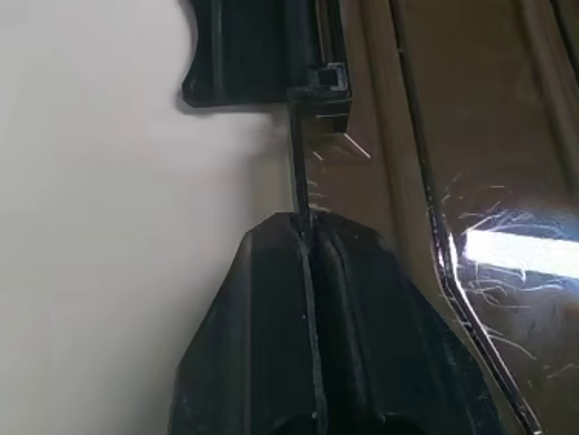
Next: point <478, 337> or the latch seen at <251, 34>, which is closer to the camera?
Answer:
point <478, 337>
Who's closer to the camera, point <28, 409> or point <355, 132>?
Answer:
point <28, 409>
In this picture, how far from the camera is point <114, 292> (millimeters)?
Answer:
99 millimetres
Estimate depth: point <65, 285>. Measure in millimeters.
Answer:
99 millimetres
Need depth of point <349, 74> from the camera. Measure in millimeters.
Answer:
110 millimetres
Point <344, 76> is how far from the camera (millimeters)?
Answer:
108 millimetres
